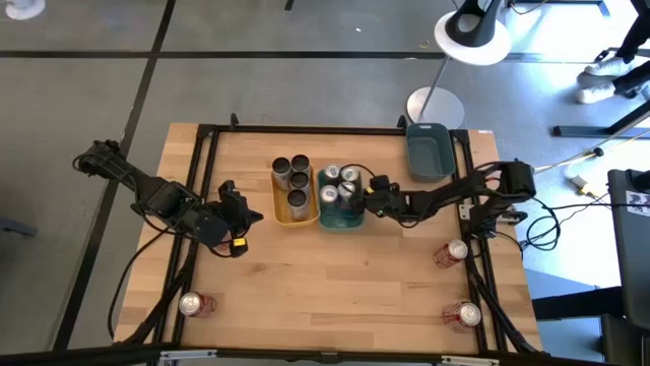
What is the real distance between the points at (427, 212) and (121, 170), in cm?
71.6
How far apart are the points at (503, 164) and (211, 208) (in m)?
0.653
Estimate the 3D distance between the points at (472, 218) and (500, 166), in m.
0.254
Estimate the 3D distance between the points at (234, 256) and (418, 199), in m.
0.486
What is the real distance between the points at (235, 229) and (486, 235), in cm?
69.6
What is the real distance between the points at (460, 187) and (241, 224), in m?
0.516
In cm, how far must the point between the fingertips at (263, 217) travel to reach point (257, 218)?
2.7
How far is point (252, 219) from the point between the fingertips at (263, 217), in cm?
4.4
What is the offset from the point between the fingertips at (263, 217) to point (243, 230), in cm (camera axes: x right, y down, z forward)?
-3.5, 2.4, -6.9
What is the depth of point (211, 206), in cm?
71.7
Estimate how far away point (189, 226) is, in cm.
63.4
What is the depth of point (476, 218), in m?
0.905
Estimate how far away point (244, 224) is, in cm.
75.7
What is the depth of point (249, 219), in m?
0.780
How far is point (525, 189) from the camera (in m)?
0.673
